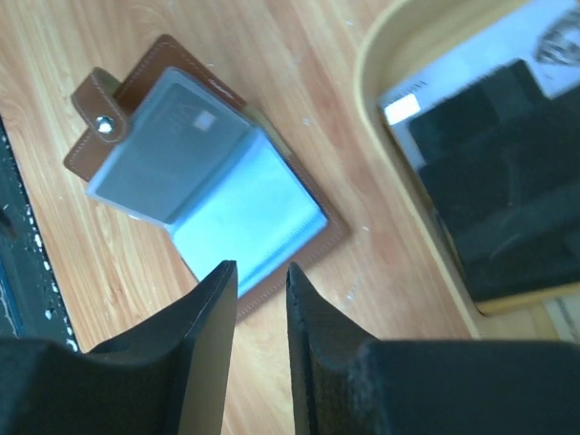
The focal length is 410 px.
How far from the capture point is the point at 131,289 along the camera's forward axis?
30.0 centimetres

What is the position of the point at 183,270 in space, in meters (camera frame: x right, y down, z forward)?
(-0.073, 0.036, 0.278)

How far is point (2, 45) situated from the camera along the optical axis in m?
0.343

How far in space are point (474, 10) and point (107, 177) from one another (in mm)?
208

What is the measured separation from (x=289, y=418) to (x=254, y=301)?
2.95 inches

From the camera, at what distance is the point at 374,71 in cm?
19.2

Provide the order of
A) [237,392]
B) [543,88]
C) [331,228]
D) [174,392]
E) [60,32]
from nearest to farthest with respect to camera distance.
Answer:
[174,392]
[543,88]
[331,228]
[237,392]
[60,32]

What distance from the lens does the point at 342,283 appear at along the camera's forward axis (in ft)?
0.763

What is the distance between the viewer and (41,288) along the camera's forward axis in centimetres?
34.3

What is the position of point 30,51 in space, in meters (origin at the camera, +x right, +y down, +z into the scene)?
(-0.216, -0.138, 0.329)

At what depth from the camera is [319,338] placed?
7.9cm

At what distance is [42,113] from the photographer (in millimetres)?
328

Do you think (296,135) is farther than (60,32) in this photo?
No

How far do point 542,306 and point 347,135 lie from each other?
4.89 inches

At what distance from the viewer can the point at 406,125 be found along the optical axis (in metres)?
0.196

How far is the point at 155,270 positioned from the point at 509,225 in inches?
8.72

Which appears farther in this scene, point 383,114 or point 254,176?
point 254,176

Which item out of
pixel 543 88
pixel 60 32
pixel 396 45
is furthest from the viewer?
pixel 60 32

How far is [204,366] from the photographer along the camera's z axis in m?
0.086

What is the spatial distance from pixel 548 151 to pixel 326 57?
0.119 m

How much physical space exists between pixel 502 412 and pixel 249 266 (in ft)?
0.720

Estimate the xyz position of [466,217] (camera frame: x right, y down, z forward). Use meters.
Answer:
(0.079, 0.000, 0.188)

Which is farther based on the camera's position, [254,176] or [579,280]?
[254,176]
